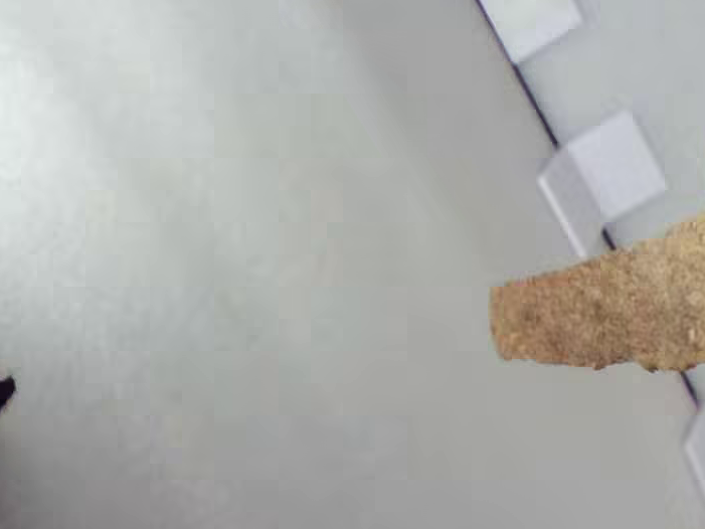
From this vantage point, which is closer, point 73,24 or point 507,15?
point 73,24

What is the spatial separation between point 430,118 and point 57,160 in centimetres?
29.9

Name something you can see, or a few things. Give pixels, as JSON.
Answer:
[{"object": "bread", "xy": [704, 297]}]

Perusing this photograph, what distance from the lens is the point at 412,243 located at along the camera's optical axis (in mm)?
624

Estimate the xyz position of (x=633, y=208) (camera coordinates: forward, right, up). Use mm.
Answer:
(737, 269, 53)

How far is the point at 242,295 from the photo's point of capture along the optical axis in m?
0.56

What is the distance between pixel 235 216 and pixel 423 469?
25.3 cm

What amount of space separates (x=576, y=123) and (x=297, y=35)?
291 millimetres

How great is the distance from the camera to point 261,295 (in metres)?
0.57

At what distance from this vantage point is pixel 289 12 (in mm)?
598

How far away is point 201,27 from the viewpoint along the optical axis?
1.845 ft

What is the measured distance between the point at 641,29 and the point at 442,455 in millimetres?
419

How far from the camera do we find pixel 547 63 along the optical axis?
2.357ft

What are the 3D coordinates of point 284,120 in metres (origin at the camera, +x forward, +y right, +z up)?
(0.582, -0.053, 0.112)

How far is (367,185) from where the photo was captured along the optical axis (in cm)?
61.1

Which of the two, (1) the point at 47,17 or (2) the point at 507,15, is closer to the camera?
(1) the point at 47,17

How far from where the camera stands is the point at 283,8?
59.7cm
